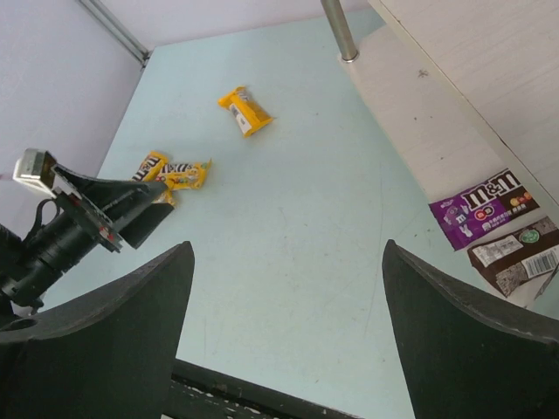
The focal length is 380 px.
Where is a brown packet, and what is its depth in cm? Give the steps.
Position in the image: (512, 259)
Edges: (510, 234), (534, 279)
Apparent size = sqrt((534 - 510)^2 + (279 - 234)^2) = 51 px
Actual size ≈ 5.1 cm
Depth = focal length * actual size / apparent size = 380 * 5.1 / 51 = 38.0 cm
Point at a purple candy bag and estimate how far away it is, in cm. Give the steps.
Position in the image: (496, 201)
Edges: (473, 186), (495, 228)
Apparent size = sqrt((495 - 473)^2 + (228 - 186)^2) = 47 px
Actual size ≈ 5.3 cm
Depth = focal length * actual size / apparent size = 380 * 5.3 / 47 = 42.9 cm
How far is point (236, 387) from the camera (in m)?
0.542
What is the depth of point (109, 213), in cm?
44.1
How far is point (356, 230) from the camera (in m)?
0.561
